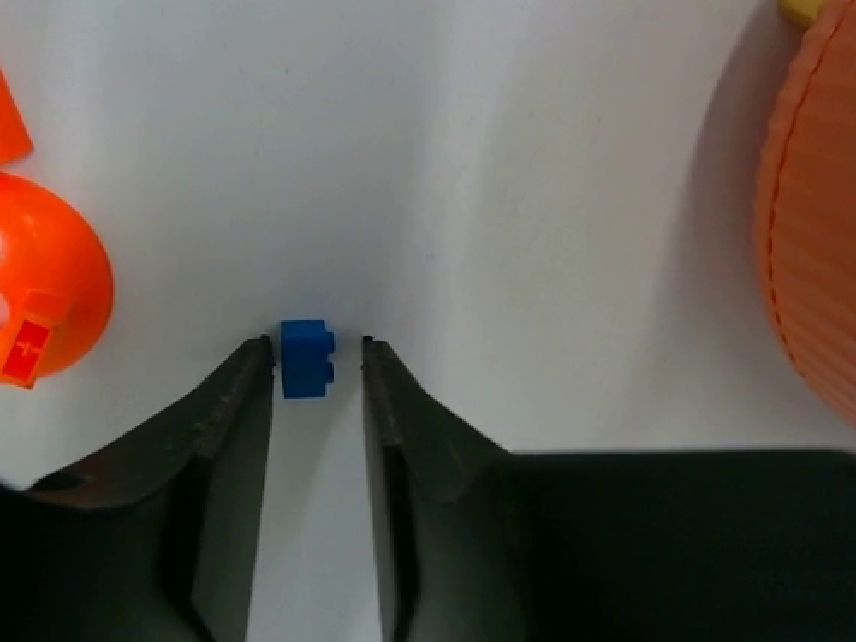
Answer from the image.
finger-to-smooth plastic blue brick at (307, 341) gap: 0.2 in
